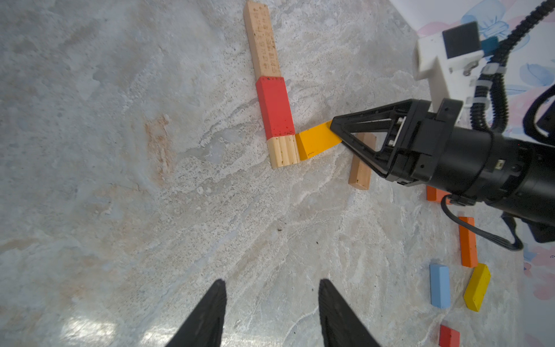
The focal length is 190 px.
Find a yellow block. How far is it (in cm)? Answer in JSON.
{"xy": [477, 286], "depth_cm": 37.6}
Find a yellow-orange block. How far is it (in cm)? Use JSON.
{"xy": [315, 140], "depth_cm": 22.5}
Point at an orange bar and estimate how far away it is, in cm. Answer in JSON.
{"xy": [467, 241], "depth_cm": 38.0}
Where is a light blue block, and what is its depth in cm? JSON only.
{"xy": [439, 285], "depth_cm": 31.8}
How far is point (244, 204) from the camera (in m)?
0.195
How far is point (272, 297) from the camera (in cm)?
19.8
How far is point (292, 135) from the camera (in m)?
0.211
